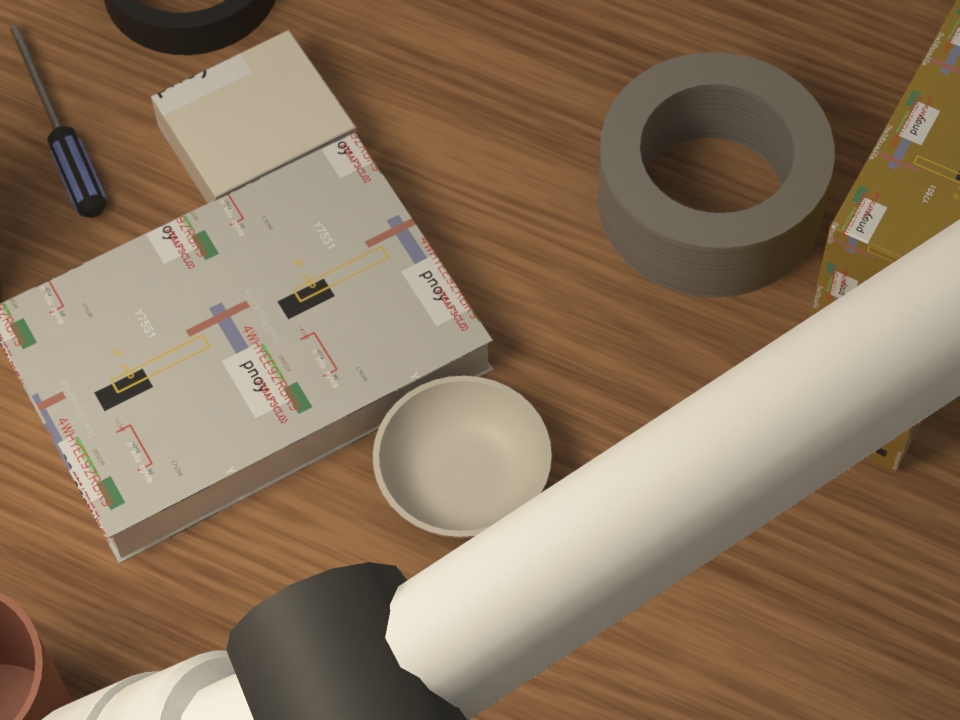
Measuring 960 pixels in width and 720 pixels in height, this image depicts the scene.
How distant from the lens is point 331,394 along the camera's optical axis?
1.072 m

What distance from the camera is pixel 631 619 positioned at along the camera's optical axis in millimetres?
1048

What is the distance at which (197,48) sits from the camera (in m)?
1.201

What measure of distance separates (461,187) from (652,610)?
250 millimetres

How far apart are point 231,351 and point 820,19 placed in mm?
371

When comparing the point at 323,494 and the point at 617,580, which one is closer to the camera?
the point at 617,580

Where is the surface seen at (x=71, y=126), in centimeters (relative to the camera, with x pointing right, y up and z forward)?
(-21.4, 12.2, 118.5)

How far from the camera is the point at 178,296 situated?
1099mm

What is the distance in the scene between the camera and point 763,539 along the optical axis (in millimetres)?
1066

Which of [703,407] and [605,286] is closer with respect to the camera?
[703,407]

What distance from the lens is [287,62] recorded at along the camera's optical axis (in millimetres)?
1167

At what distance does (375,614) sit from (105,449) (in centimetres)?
38.4

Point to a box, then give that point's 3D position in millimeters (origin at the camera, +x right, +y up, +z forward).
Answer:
(250, 116), at (-117, 124, 1151)

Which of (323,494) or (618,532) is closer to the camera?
(618,532)

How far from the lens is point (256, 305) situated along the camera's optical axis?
1096mm

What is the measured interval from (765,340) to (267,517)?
26.0 centimetres

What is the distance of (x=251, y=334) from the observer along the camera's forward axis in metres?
1.089

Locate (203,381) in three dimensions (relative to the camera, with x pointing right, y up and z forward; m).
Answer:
(-0.132, -0.010, 1.077)
